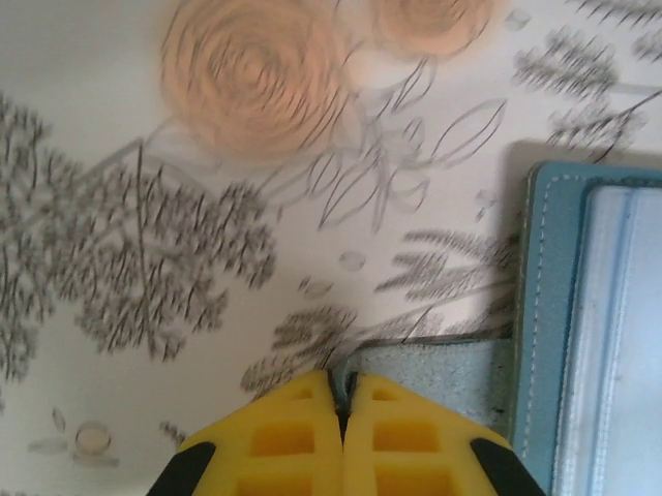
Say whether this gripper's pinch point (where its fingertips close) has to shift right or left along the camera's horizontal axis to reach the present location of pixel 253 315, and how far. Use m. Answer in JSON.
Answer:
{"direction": "left", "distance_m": 0.020}

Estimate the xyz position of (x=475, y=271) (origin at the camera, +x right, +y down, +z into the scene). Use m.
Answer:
(0.034, 0.005, 0.096)

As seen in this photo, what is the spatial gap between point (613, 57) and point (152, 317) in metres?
0.122

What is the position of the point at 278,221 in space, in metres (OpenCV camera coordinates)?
(-0.012, -0.006, 0.090)

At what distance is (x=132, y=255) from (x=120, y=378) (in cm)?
2.8

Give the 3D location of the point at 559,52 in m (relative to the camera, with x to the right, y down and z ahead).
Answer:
(0.052, -0.045, 0.092)

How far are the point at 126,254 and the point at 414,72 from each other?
75 millimetres

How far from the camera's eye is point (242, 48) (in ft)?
0.277

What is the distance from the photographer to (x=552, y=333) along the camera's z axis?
0.091 m

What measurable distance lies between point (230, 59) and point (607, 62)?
0.087 m

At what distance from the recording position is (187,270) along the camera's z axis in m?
0.089

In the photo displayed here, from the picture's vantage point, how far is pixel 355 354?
0.313ft

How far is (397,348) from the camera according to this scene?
9.6 cm

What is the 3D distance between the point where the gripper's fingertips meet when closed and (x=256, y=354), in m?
0.022

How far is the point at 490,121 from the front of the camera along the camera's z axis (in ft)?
0.302

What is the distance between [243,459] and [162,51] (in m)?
0.079

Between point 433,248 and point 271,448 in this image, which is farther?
point 433,248

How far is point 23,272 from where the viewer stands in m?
0.085

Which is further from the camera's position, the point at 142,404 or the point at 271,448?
the point at 142,404

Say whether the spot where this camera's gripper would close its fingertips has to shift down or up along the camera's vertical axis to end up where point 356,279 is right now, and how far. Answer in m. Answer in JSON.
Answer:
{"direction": "up", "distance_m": 0.027}

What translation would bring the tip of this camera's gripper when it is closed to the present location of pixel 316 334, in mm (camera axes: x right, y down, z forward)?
(-6, -14, 0)

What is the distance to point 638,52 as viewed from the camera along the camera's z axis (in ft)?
0.308

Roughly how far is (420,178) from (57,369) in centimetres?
9.2

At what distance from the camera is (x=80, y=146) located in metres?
0.083
